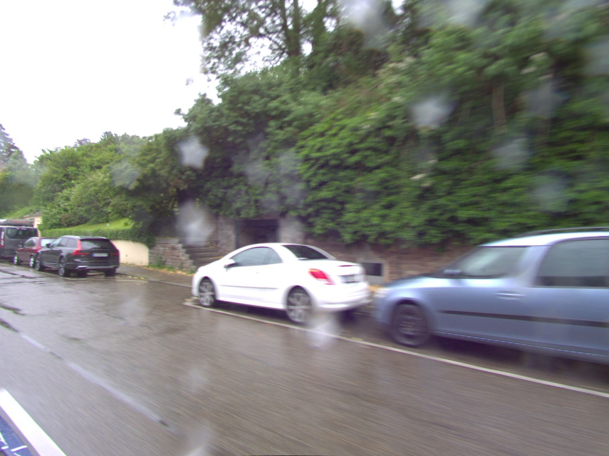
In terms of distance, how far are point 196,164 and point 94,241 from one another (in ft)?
37.7

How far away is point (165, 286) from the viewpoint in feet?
47.8

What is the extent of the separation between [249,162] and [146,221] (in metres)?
6.98

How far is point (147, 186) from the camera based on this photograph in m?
15.2

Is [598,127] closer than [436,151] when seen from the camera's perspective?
Yes

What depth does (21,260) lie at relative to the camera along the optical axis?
1772cm

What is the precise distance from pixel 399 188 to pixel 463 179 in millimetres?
1660

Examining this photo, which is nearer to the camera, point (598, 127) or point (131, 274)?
point (598, 127)

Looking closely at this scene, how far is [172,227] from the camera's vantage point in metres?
18.9

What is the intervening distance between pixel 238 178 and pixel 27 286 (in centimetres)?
903

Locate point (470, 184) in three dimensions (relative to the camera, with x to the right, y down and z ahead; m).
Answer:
(3.73, -0.95, 8.70)

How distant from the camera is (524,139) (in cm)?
774

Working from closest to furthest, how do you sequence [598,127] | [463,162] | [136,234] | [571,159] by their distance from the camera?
[598,127]
[571,159]
[463,162]
[136,234]

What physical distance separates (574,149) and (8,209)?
52.2m

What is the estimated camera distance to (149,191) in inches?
601

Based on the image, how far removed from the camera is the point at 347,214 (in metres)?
10.9

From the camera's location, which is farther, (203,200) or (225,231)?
(225,231)

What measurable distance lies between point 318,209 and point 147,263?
977 cm

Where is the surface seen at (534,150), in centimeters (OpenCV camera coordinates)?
(468, -153, 792)

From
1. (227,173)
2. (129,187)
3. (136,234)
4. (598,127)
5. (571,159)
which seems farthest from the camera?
(136,234)

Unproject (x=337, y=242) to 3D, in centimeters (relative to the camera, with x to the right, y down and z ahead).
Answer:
(98, 42, 1154)

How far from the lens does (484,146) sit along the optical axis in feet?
27.8

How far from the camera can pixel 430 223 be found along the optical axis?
9193mm
